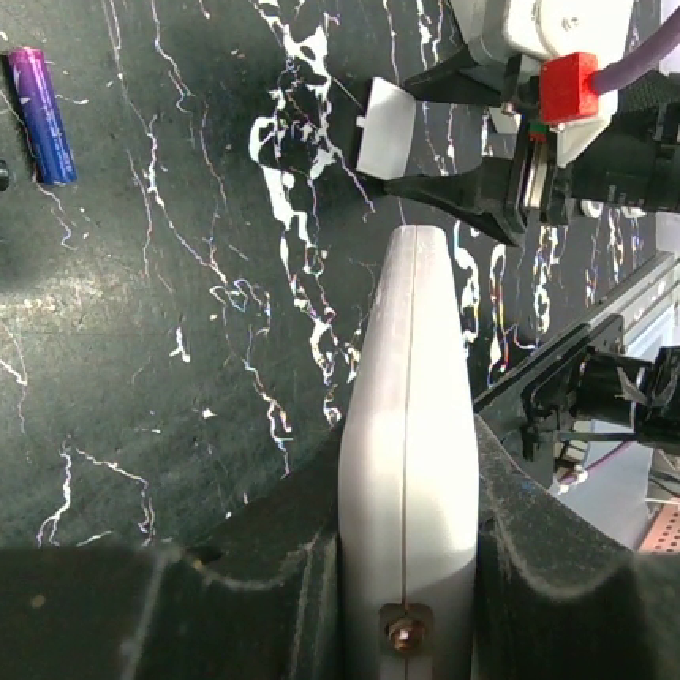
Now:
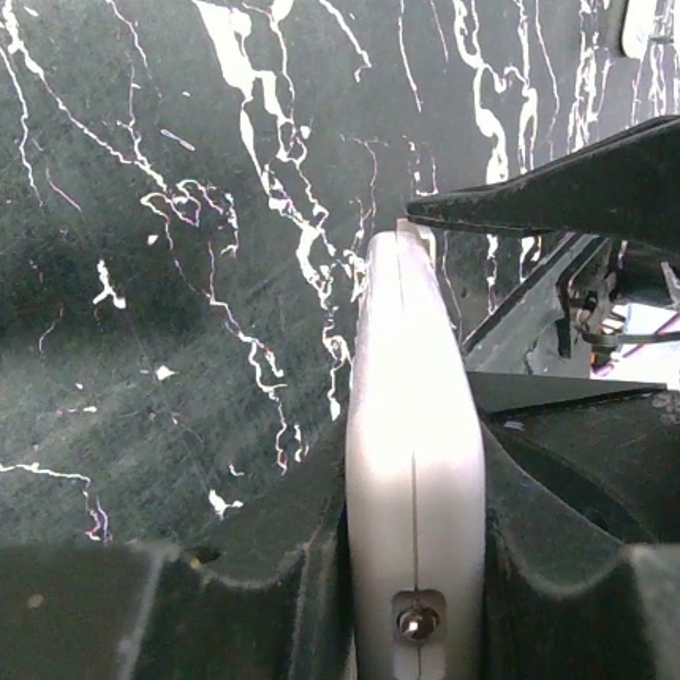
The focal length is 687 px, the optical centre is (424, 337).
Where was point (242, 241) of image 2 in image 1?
[272, 326]
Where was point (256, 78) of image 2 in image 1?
[294, 215]
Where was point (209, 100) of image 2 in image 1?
[261, 228]
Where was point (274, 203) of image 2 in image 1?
[297, 302]
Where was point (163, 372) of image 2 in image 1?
[207, 413]
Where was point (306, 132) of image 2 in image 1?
[324, 254]
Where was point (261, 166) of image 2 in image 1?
[291, 275]
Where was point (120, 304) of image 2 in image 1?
[186, 359]
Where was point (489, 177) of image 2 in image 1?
[464, 300]
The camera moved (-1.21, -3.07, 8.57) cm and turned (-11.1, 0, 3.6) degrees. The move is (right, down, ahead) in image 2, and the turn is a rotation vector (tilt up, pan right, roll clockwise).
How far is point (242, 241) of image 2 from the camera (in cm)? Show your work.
Match in image 1: (272, 326)
Lens distortion: small
Corrected for the turn = (272, 326) rotated by (11.1, 0, -3.6) degrees = (264, 201)
Disparity in y = 201 − 241 = -40 px
Pixels from centre = 201 − 337 = -136 px
Depth = (focal length × move down − pixels from centre × move ahead) / disparity = (687 × (-3.07) − (-136) × 8.57) / (-40) = (-2109.09 − (-1165.52)) / (-40) = -943.57 / (-40) = 23.6 cm
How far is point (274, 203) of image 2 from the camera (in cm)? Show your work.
Match in image 1: (297, 302)
Lens distortion: small
Corrected for the turn = (297, 302) rotated by (11.1, 0, -3.6) degrees = (287, 174)
Disparity in y = 174 − 203 = -29 px
Pixels from centre = 174 − 337 = -163 px
Depth = (focal length × move down − pixels from centre × move ahead) / disparity = (687 × (-3.07) − (-163) × 8.57) / (-29) = (-2109.09 − (-1396.91)) / (-29) = -712.18 / (-29) = 24.6 cm
